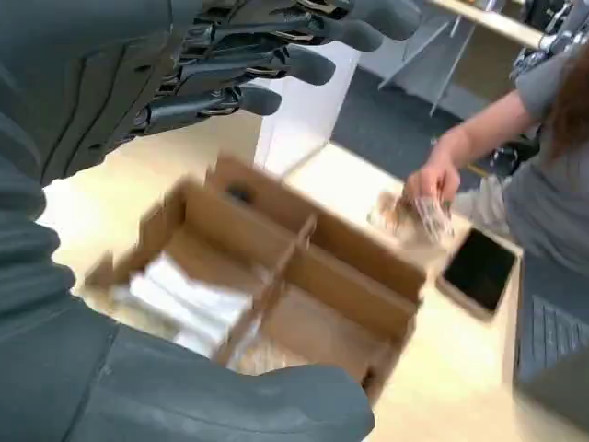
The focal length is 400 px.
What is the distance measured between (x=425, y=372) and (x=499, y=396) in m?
0.079

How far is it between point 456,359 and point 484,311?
0.277 feet

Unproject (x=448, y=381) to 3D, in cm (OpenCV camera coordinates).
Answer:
(15.0, 15.6, 36.7)

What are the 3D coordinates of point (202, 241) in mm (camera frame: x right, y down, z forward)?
(-79, 18, 356)

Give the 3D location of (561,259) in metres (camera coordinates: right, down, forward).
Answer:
(0.481, 0.069, 0.661)

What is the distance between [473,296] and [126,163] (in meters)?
0.436

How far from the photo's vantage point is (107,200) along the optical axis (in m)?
0.425

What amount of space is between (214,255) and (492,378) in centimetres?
30.2

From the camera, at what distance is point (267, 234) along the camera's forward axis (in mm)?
318

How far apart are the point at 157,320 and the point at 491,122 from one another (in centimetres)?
59.3

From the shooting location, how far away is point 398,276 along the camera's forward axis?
32.2 centimetres

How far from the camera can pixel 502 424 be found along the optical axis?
1.129 ft

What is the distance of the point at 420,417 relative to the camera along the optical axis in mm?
333

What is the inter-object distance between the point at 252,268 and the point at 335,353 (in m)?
0.100

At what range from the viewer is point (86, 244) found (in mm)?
377

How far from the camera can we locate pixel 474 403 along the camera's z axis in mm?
355

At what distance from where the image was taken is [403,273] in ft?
1.045

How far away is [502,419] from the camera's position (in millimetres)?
349
